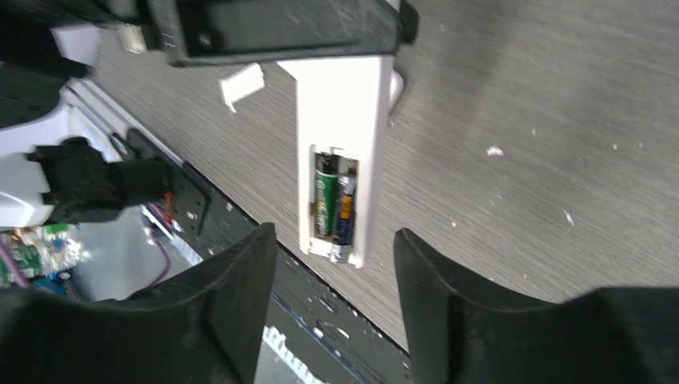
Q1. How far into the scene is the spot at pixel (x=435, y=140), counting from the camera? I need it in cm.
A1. It's 26.7 centimeters away.

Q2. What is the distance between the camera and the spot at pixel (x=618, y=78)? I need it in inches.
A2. About 7.9 inches.

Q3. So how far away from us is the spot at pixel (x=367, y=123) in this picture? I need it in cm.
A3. It's about 13.8 centimeters away.

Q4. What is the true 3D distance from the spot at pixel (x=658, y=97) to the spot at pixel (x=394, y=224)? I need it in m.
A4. Around 0.188 meters.

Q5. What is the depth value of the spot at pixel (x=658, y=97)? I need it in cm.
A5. About 19.3 centimeters.

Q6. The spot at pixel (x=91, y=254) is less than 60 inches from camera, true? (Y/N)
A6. Y.

